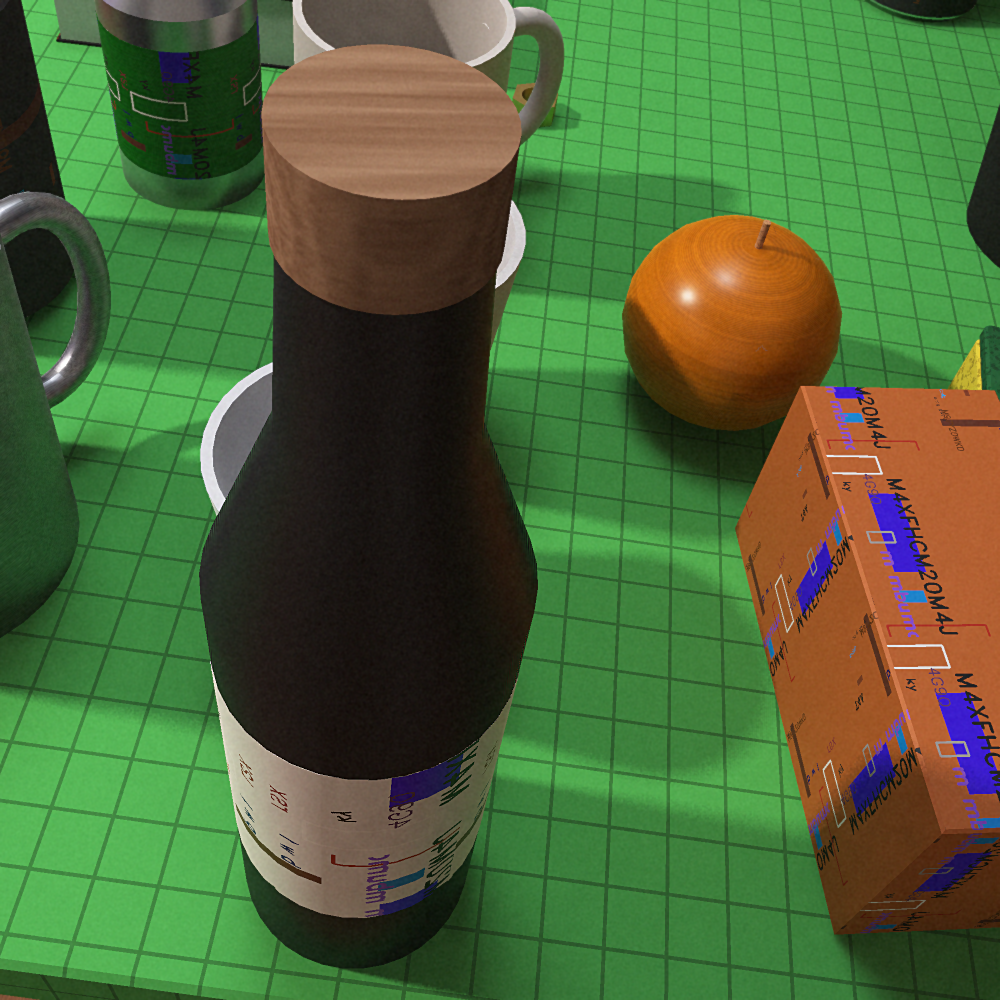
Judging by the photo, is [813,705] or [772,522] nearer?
[813,705]

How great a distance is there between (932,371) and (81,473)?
12.62 inches

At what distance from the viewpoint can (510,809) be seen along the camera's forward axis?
1.081 feet

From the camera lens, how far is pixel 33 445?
0.317 meters

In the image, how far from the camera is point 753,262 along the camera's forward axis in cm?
38.0

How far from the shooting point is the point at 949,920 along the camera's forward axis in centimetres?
31.5

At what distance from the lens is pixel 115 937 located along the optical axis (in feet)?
0.973

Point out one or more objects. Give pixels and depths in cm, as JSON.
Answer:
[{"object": "bottle", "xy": [372, 509], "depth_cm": 16.8}]

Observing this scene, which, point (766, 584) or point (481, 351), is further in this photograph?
point (766, 584)

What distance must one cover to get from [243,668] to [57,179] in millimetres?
278

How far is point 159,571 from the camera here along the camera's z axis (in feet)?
1.195

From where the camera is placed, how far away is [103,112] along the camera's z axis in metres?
0.501

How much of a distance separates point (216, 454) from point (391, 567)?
0.140 metres

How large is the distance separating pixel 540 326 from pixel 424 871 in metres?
0.248

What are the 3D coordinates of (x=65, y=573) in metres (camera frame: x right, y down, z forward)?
(-0.134, 0.023, 0.360)

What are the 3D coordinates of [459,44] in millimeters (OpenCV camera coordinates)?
(-16, -176, 450)

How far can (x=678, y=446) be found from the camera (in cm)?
42.1
